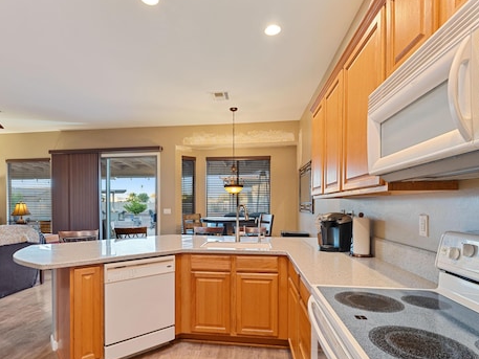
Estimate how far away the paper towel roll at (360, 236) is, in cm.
198.3
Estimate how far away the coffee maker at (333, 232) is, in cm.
222.1
